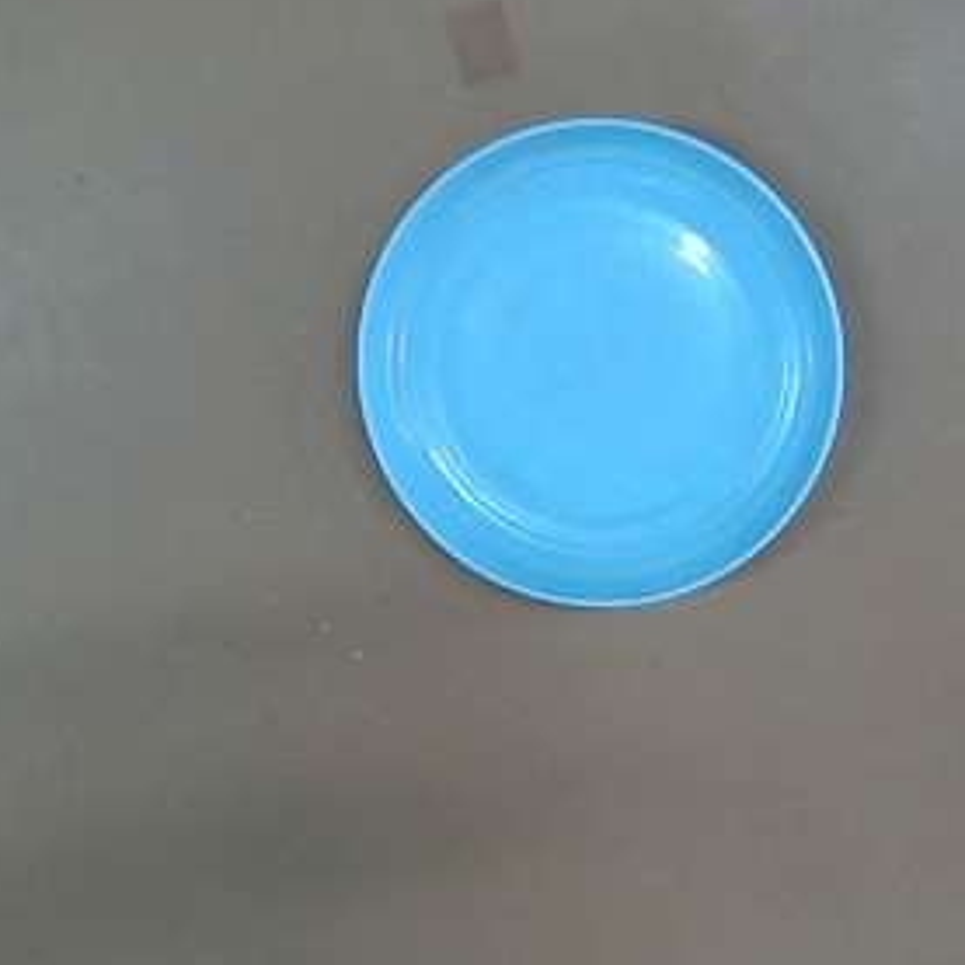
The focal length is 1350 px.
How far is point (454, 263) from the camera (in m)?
0.554
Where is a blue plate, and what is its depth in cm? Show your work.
Pixel: (600, 364)
Edges: (357, 364), (844, 364)
Size in the image = 844 − 357 = 487 px
Actual size ≈ 19.8 cm
Depth = focal length × actual size / size in the image = 1350 × 19.8 / 487 = 54.9 cm
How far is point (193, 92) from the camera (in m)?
0.552
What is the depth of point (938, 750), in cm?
59.7
